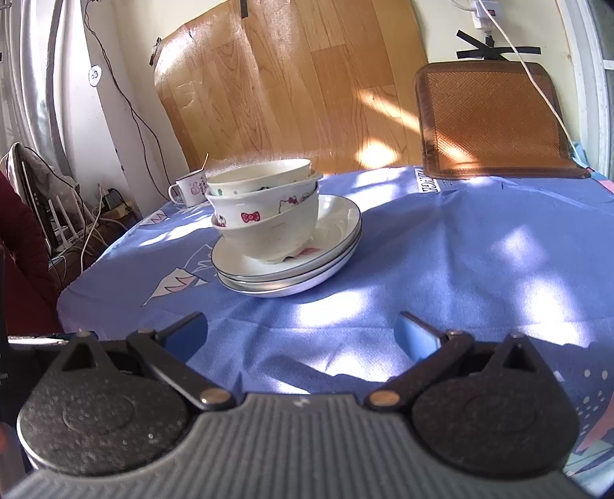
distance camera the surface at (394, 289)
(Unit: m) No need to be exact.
around 0.25 m

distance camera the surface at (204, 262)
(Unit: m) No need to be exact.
around 0.41 m

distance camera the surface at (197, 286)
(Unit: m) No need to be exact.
around 0.36 m

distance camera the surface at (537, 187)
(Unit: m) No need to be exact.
around 0.33 m

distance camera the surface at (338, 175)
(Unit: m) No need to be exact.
around 0.65 m

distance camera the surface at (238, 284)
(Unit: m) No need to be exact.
around 0.28 m

